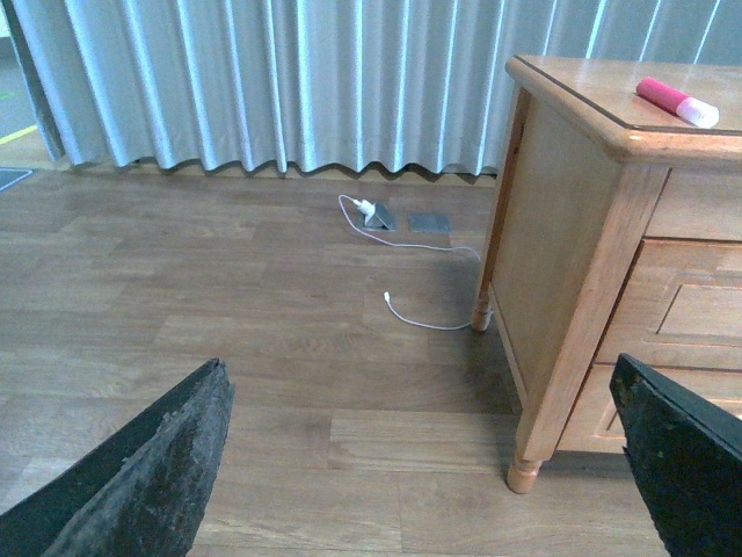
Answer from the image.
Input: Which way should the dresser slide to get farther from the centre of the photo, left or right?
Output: Right
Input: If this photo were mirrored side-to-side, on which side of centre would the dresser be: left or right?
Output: Left
